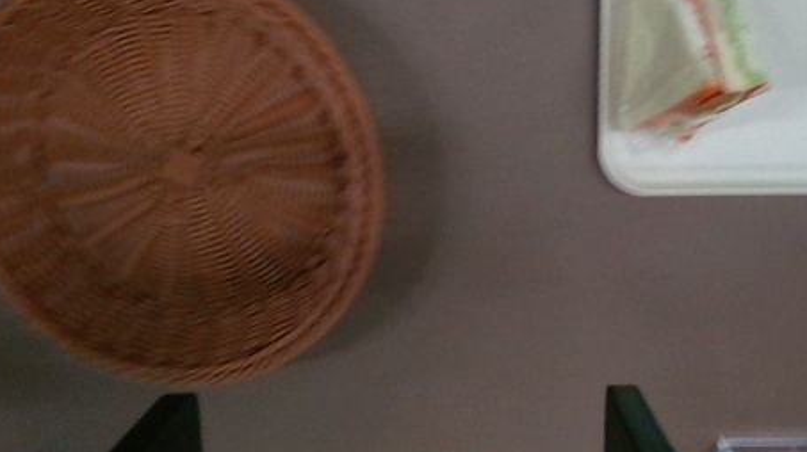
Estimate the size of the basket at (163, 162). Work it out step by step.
Physical span ~ 29.0 cm
Edges: (2, 3), (328, 329)
Span in the image = sqrt((328 - 2)**2 + (329 - 3)**2) = 461 px
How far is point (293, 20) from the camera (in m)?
0.420
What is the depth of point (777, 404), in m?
0.528
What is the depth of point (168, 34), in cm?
46.9
